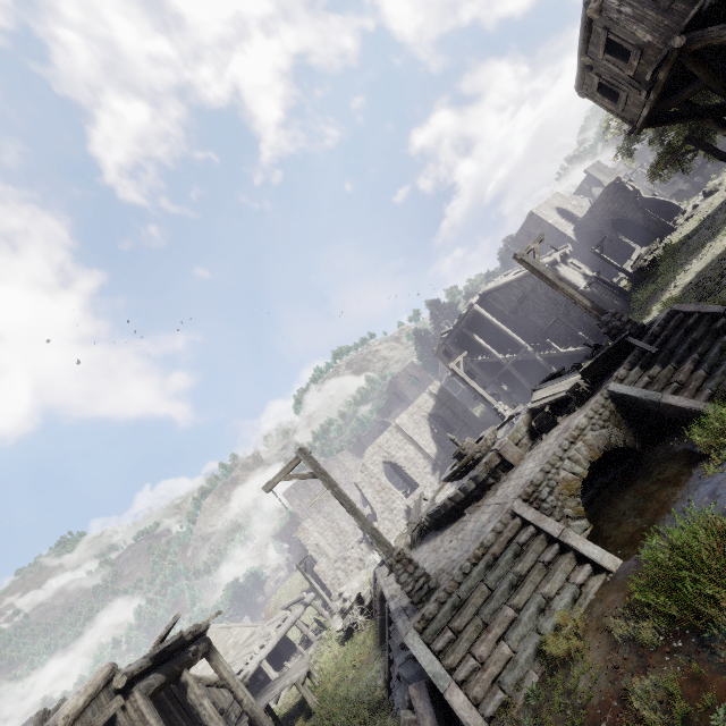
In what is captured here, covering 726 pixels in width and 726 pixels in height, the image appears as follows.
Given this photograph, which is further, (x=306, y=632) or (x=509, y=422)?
(x=306, y=632)

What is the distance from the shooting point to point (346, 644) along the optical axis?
18.3m

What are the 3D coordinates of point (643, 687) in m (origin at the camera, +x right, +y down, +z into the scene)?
(3.50, 4.05, 4.52)

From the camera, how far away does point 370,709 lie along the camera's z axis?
10289mm

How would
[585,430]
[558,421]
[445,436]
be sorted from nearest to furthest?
1. [585,430]
2. [558,421]
3. [445,436]

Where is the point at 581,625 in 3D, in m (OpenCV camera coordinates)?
(3.72, 4.47, 6.18)

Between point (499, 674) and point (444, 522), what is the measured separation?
22.0ft

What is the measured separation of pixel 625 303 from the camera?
26438 millimetres

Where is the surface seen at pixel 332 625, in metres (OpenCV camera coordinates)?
(-1.62, 14.17, 19.59)

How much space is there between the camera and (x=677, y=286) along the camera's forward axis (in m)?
19.9

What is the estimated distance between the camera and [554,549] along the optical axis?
7.56 metres

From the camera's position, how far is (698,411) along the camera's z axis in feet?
27.0

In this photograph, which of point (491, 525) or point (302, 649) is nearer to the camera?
point (491, 525)

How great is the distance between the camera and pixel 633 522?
7414 millimetres

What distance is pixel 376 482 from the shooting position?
34.0m

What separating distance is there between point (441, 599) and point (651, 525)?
14.4ft

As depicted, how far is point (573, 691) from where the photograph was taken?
5.43 m

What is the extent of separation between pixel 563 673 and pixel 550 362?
27.2 meters

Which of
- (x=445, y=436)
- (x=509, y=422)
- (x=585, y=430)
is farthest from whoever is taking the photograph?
(x=445, y=436)

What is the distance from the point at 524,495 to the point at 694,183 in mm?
47367

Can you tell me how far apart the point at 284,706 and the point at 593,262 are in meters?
43.2

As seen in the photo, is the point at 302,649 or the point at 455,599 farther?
the point at 302,649

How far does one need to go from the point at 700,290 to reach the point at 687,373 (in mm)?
11788
